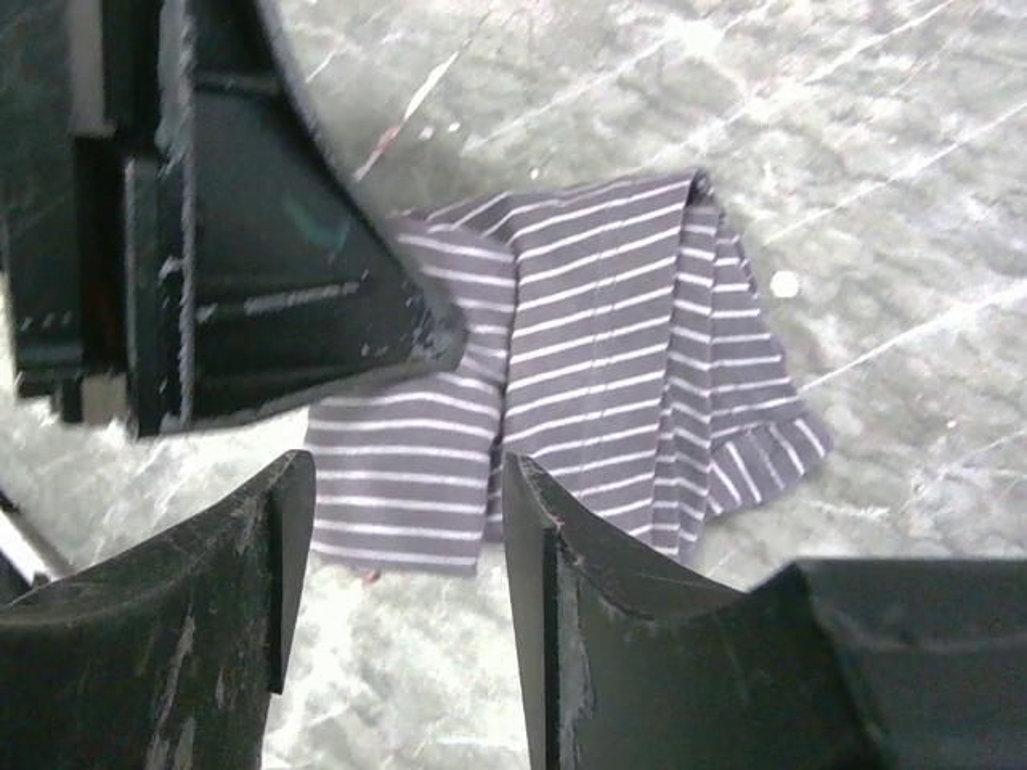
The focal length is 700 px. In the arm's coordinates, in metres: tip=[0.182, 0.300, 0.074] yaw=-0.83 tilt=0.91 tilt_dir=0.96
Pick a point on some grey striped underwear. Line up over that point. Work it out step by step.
Grey striped underwear: at (620, 380)
Where the gripper would land: (455, 452)
Gap right in the image ≈ 0.043 m
Gap up in the image ≈ 0.019 m
Image right, in the arm's axes = (cos(yaw), sin(yaw)) = (cos(-0.83), sin(-0.83)) = (0.675, -0.738)
Image up, in the arm's axes = (-sin(yaw), cos(yaw)) = (0.738, 0.675)
Move = gap right · image right + gap up · image up = 0.043 · (0.675, -0.738) + 0.019 · (0.738, 0.675) = (0.043, -0.019) m
Goal = tip + move = (0.182, 0.300) + (0.043, -0.019) = (0.225, 0.281) m
Length of the move = √(0.043² + (-0.019)²) = 0.047 m
Lined up already (within 0.02 m)? 0.047 ≥ 0.02, so no
